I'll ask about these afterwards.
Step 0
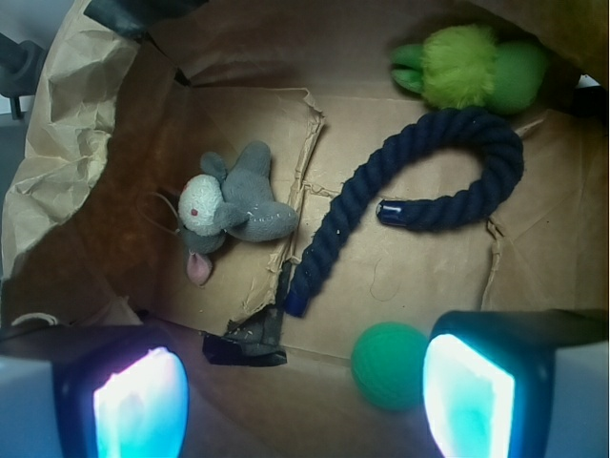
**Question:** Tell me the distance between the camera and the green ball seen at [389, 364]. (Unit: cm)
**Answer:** 14.3 cm.

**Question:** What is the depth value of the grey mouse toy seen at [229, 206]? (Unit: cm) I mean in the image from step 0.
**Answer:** 15.2 cm.

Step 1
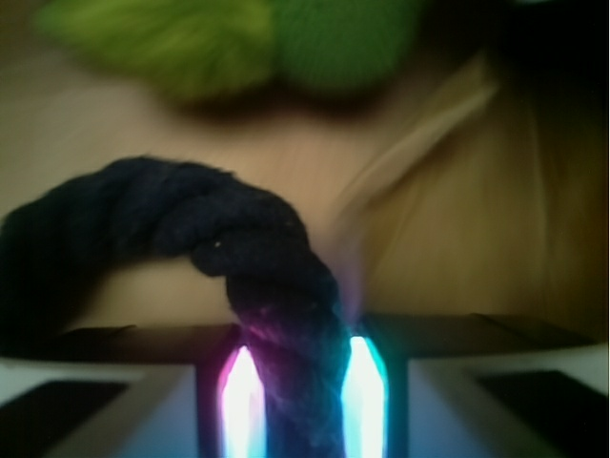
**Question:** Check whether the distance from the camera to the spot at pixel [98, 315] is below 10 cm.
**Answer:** Yes.

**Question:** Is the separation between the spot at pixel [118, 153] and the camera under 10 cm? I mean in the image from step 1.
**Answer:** Yes.

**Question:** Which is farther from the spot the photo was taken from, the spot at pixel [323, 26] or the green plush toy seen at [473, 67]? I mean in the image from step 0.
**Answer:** The spot at pixel [323, 26].

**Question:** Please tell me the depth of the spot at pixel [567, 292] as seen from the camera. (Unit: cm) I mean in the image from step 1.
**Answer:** 8.0 cm.

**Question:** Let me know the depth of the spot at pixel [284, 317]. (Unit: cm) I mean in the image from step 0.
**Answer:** 18.3 cm.

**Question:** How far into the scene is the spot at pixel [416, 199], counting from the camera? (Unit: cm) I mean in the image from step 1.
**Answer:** 8.7 cm.

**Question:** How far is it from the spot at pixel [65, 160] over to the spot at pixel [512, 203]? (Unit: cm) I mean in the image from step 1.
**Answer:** 12.4 cm.

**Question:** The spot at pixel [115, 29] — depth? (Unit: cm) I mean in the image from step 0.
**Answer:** 9.7 cm.

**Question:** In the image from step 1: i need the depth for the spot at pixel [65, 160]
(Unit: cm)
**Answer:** 8.1 cm.

